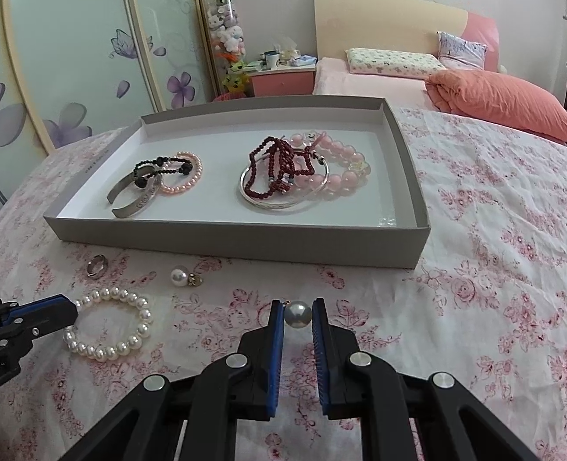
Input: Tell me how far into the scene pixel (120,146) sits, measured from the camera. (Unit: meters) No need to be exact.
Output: 0.30 meters
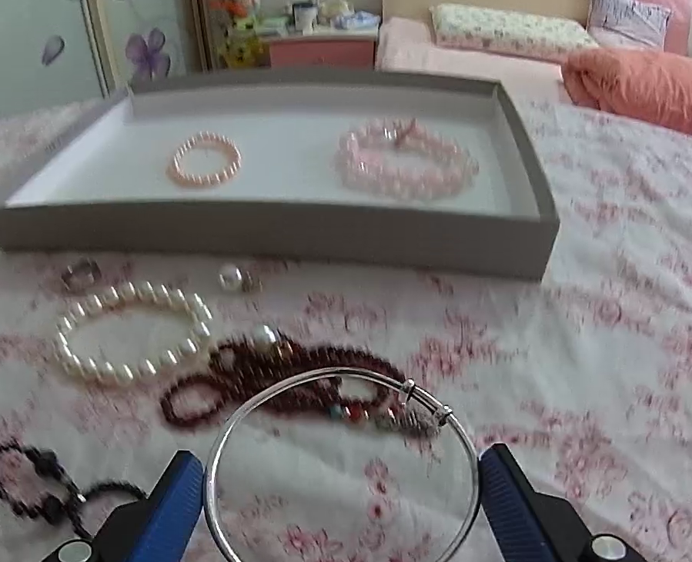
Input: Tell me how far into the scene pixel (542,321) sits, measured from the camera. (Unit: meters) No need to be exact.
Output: 0.20 meters
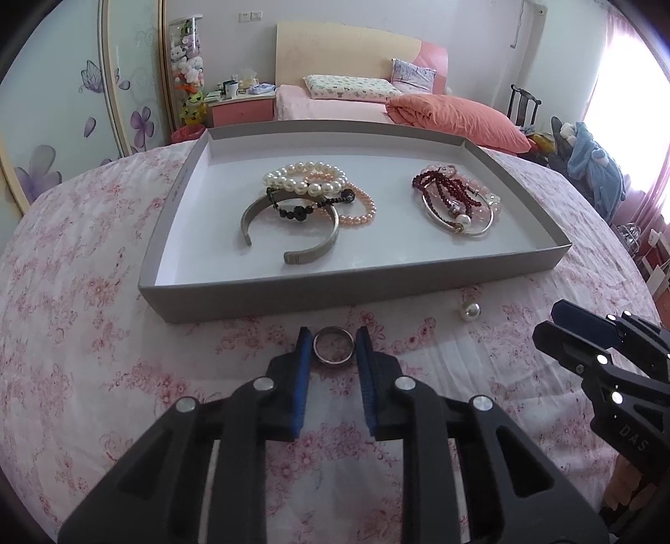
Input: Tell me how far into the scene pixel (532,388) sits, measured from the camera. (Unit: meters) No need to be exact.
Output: 0.12 meters
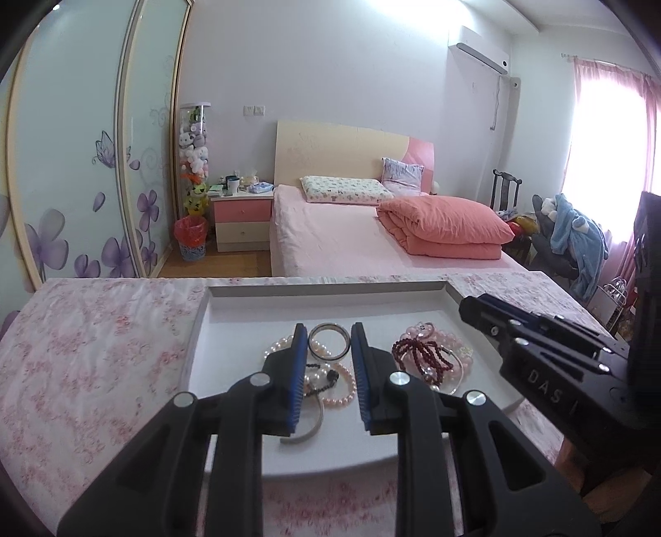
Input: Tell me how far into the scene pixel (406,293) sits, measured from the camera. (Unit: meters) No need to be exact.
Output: 0.34 meters
